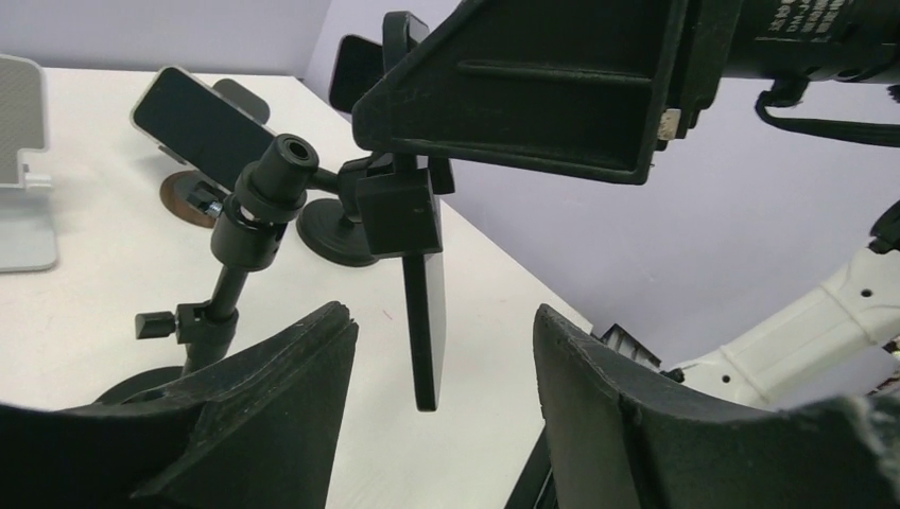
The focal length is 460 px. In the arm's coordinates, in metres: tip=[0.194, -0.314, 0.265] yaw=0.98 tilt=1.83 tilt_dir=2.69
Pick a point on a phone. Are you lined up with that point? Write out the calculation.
Phone: pixel (192, 121)
Where the gripper would land if lowered vertically: (441, 310)
Gap right in the image ≈ -0.206 m
Gap up in the image ≈ 0.329 m
Image right, in the arm's axes = (cos(yaw), sin(yaw)) = (cos(0.98), sin(0.98)) = (0.557, 0.830)
Image up, in the arm's axes = (-sin(yaw), cos(yaw)) = (-0.830, 0.557)
Move = gap right × image right + gap up × image up = -0.206 × (0.557, 0.830) + 0.329 × (-0.830, 0.557) = (-0.388, 0.012) m
New position = tip + move = (0.194, -0.314) + (-0.388, 0.012) = (-0.194, -0.302) m
Distance to move = √((-0.388)² + 0.012²) = 0.388 m
Lined up (within 0.02 m)? 0.388 ≥ 0.02, so no
